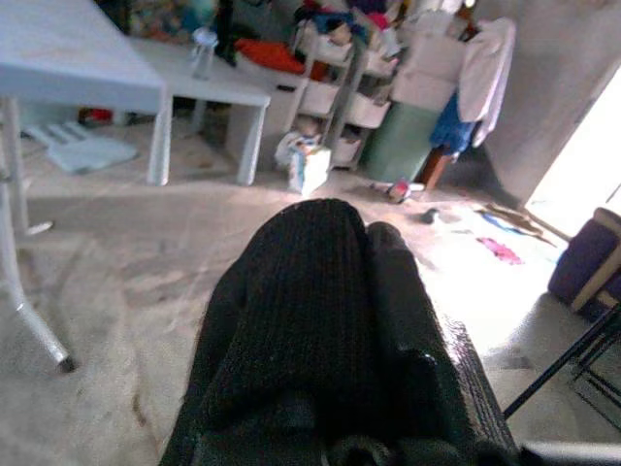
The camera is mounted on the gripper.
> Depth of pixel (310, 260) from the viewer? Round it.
7 centimetres
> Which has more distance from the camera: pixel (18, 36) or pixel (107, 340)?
pixel (107, 340)
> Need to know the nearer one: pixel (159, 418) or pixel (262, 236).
pixel (262, 236)
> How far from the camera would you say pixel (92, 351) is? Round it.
95 centimetres
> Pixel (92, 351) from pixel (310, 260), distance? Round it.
107 centimetres
